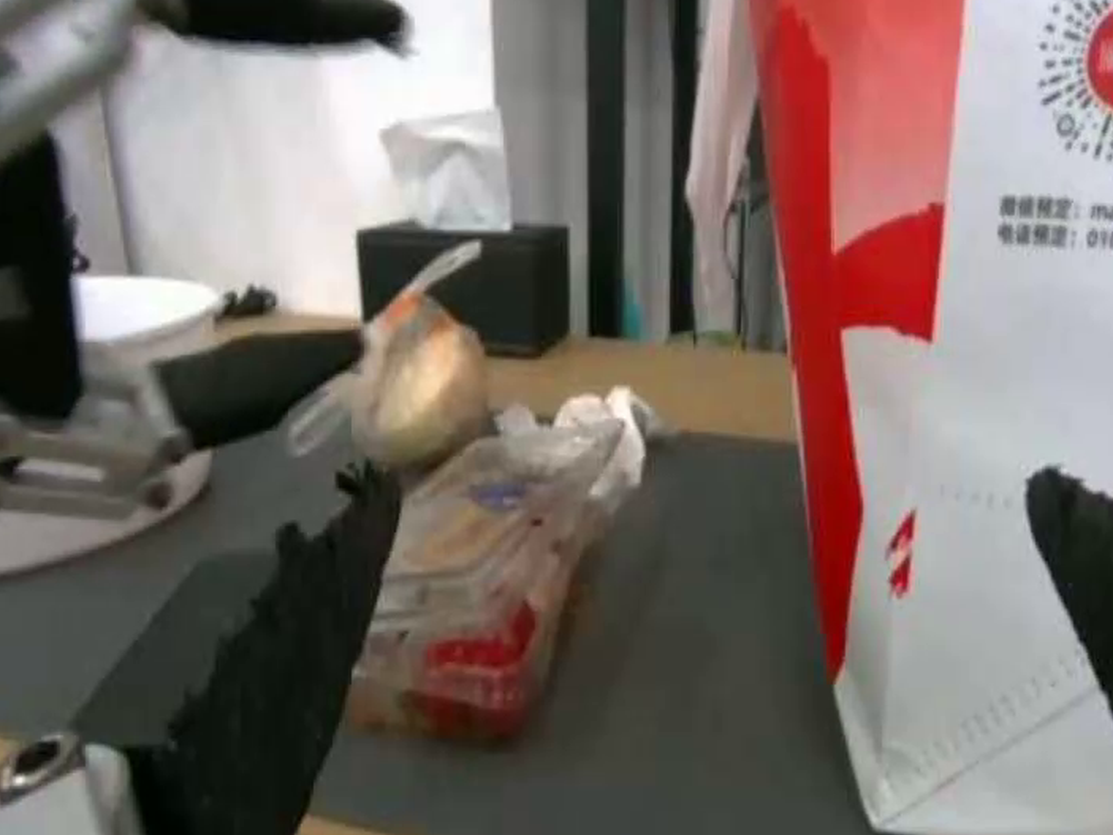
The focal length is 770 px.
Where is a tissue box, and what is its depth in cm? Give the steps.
Location: (510, 293)
Edges: (361, 288), (568, 291)
Apparent size = √((568 - 361)² + (291 - 288)²) = 207 px
True size ≈ 22.6 cm
Depth = focal length · true size / apparent size = 770 · 22.6 / 207 = 84.1 cm
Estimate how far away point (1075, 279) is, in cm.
22.3
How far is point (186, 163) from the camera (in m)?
1.012
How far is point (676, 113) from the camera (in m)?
1.367
